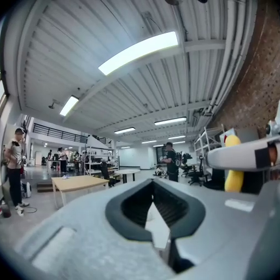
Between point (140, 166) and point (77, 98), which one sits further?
point (140, 166)

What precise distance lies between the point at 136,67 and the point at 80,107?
2.104 metres

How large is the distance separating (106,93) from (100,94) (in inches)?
6.27

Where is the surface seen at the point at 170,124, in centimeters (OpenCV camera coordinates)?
(144.1, -72.3, 372.4)

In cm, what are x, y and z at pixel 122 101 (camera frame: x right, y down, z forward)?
(-49.3, -104.0, 210.3)

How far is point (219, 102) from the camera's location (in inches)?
54.01

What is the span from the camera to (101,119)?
3.112 metres

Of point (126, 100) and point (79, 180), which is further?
point (126, 100)

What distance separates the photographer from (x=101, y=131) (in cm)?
391.5

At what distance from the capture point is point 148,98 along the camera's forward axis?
6.568 ft

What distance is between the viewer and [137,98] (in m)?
2.027

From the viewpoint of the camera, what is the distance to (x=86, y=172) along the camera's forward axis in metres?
3.157

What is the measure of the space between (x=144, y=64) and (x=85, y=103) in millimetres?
1925

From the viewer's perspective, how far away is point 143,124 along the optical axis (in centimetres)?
372.8

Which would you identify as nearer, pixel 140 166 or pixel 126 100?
pixel 126 100

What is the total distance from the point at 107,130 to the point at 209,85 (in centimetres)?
406.2

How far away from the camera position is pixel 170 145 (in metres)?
1.962

